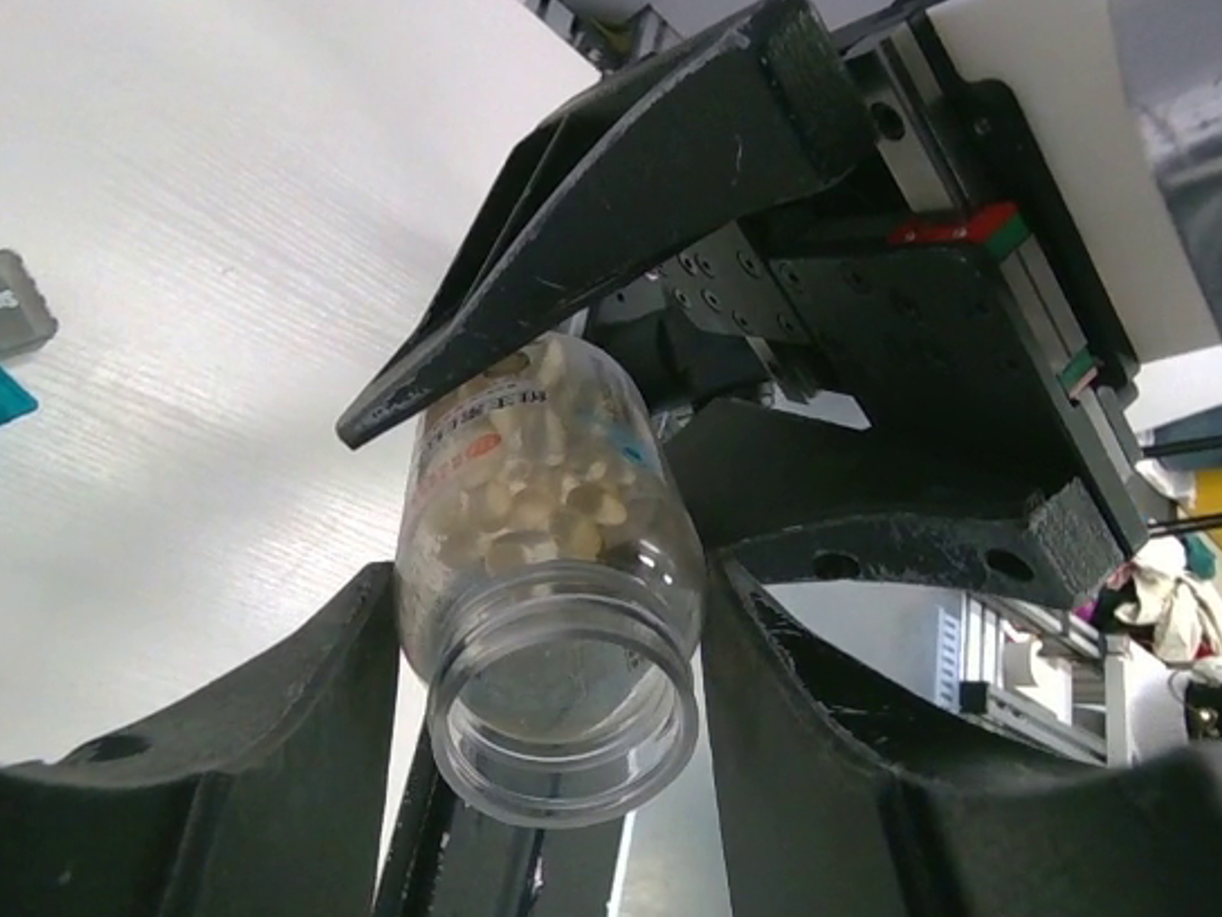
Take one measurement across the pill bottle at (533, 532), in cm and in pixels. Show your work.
Actual size ~ 7.8 cm
Edge pixels: (487, 372), (615, 814)
Size in pixels = sqrt((615 - 487)**2 + (814 - 372)**2) = 460 px
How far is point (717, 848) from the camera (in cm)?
57.4
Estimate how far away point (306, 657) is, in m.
0.099
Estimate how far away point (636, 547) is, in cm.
12.8
